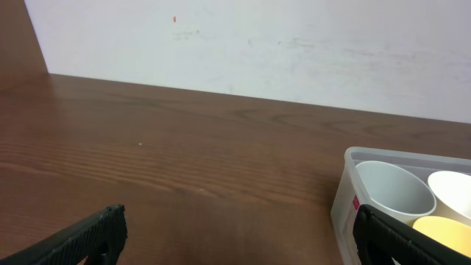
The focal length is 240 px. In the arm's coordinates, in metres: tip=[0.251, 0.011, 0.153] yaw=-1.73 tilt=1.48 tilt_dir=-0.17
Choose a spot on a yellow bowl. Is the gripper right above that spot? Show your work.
Yellow bowl: pixel (444, 229)
Spot straight below the gripper: below the picture
Gap right in the picture ≈ 0.190 m
Gap up in the picture ≈ 0.069 m
Picture right, in the arm's axes = (cos(yaw), sin(yaw)) = (cos(-1.73), sin(-1.73)) = (-0.159, -0.987)
Picture up, in the arm's axes = (-sin(yaw), cos(yaw)) = (0.987, -0.159)
Move = gap right × picture right + gap up × picture up = 0.190 × (-0.159, -0.987) + 0.069 × (0.987, -0.159) = (0.038, -0.199) m
New position = tip + move = (0.251, 0.011) + (0.038, -0.199) = (0.289, -0.188) m
Length of the move = √(0.038² + (-0.199)²) = 0.203 m
Lined up (within 0.02 m)? 0.203 ≥ 0.02, so no
